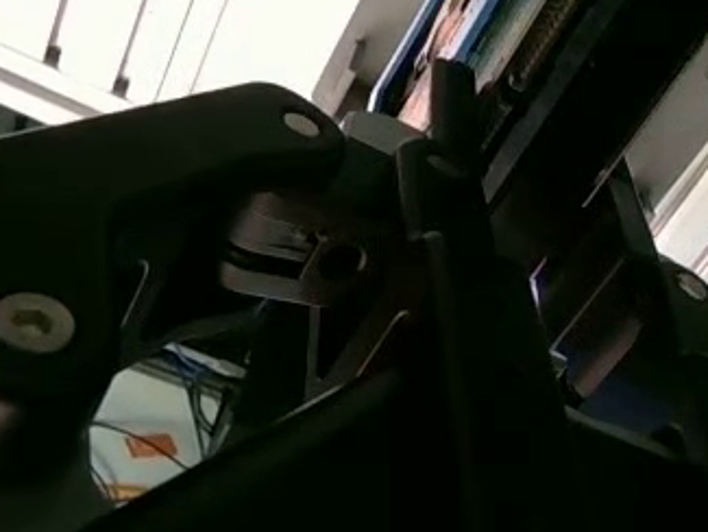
I need to know if the spot at pixel (18,22) is closer than 30 centimetres to the camera. Yes or no?
no
Tell me: the spot at pixel (59,160) or the spot at pixel (698,267), which is nearer the camera?
the spot at pixel (59,160)
I want to know how far the spot at pixel (18,22) is from the spot at pixel (696,175).
39.1 centimetres
Who's farther from the camera here, the spot at pixel (295,31) or the spot at pixel (347,151)?
the spot at pixel (295,31)
